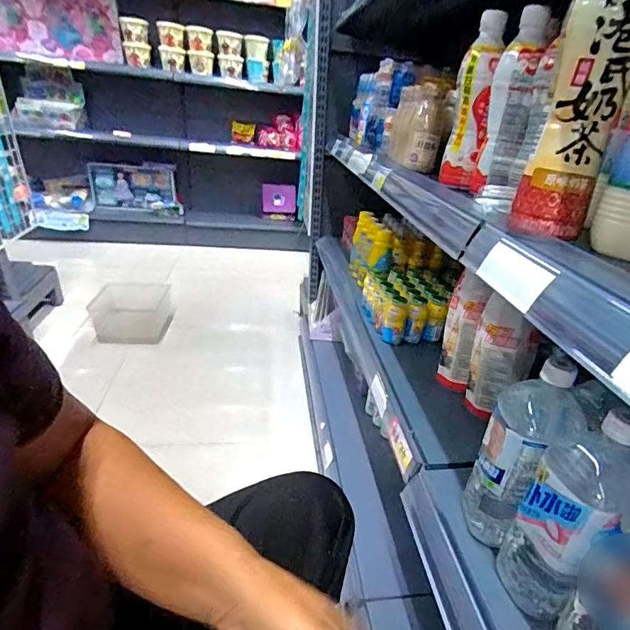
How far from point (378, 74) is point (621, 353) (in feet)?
3.53

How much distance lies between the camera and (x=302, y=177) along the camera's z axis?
172.7 cm

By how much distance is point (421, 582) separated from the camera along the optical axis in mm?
730

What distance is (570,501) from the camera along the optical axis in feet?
1.09

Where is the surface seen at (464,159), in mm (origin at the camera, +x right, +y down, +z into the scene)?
(211, -211, 637)

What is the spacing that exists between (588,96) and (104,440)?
47.1 centimetres

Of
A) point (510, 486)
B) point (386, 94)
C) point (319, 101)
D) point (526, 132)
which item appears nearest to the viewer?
point (510, 486)

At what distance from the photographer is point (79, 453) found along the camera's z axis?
354mm

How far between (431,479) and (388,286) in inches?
19.40

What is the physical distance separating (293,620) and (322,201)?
1495 millimetres

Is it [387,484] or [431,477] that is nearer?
[431,477]

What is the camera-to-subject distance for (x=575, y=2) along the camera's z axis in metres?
0.35

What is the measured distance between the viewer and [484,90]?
600 mm

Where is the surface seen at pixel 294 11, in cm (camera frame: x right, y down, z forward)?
(-4.5, -82.2, 136.8)

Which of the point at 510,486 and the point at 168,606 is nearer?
the point at 168,606

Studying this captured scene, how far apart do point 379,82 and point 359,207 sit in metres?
0.40

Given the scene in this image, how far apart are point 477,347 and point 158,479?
49.1cm

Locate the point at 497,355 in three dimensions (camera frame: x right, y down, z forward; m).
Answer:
(0.269, 0.062, 0.628)

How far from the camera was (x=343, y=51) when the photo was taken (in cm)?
140.9

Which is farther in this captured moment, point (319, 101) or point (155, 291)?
point (155, 291)

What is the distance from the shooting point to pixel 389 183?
81.6cm

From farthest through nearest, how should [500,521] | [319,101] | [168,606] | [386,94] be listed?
1. [319,101]
2. [386,94]
3. [500,521]
4. [168,606]

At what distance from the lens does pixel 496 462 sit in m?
0.43
